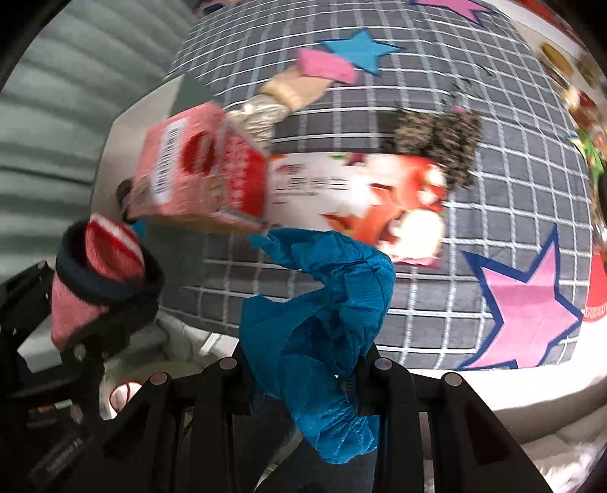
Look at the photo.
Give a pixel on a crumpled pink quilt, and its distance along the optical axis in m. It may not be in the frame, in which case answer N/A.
N/A
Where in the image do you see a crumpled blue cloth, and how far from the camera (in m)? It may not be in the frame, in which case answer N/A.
(x=326, y=322), 0.083 m
